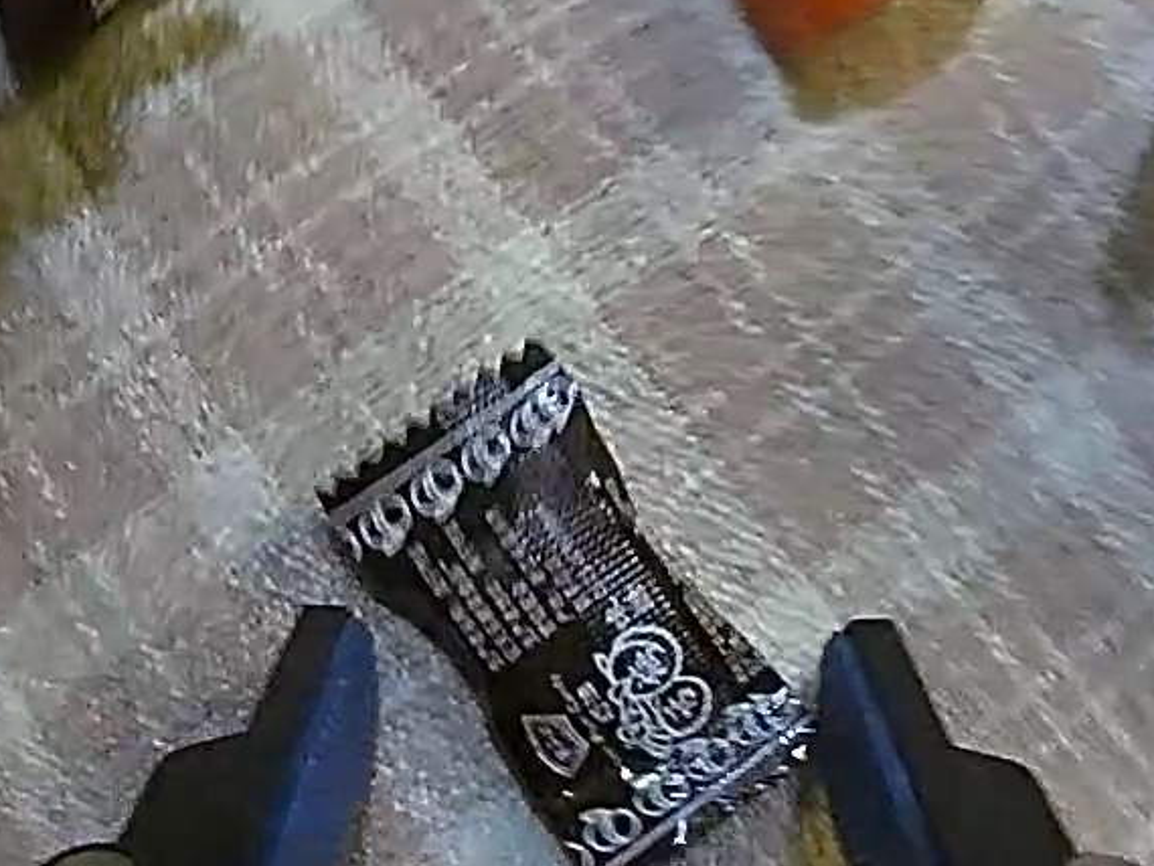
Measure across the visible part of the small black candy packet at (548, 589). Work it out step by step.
Actual size ≈ 5.1 cm
Edges: (423, 417), (716, 820)
Size in pixels = √((716 - 423)² + (820 - 417)²) = 498 px
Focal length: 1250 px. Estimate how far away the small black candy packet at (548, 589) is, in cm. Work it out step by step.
Depth = focal length · actual size / size in pixels = 1250 · 5.1 / 498 = 12.8 cm
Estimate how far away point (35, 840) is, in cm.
12.2
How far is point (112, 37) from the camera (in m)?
0.14
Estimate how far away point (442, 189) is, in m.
0.14
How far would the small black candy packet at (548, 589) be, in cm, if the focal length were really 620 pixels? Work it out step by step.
Depth = focal length · actual size / size in pixels = 620 · 5.1 / 498 = 6.3 cm
